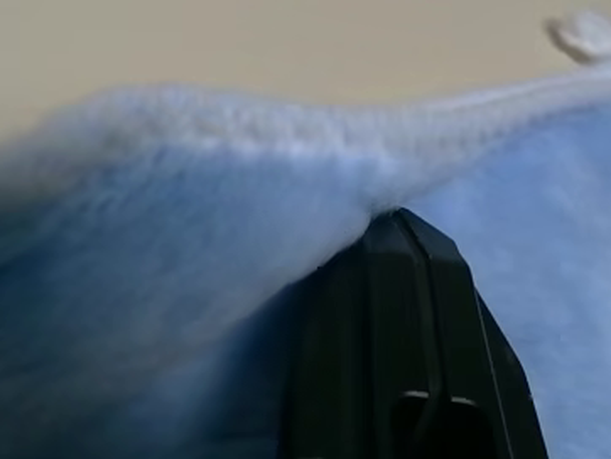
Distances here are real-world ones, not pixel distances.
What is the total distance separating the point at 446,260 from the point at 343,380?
0.031m

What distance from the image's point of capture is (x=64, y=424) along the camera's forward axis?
0.357 feet

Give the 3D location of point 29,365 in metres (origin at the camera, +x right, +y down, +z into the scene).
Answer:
(-0.043, 0.021, 0.109)

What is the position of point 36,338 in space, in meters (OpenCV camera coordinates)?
(-0.043, 0.017, 0.110)

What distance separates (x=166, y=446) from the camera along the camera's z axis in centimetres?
11.2

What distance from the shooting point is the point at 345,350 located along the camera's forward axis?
0.298 feet

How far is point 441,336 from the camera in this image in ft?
0.306

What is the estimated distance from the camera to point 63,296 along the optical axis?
0.367 feet

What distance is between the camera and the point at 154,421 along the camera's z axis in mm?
112

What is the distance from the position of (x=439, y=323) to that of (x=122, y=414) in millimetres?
53

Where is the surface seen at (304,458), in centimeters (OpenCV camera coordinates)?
(0.0, 2.5, 7.4)

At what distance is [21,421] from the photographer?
107mm

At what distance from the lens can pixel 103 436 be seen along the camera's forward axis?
0.361 feet

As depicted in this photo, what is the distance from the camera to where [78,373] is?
11.0cm
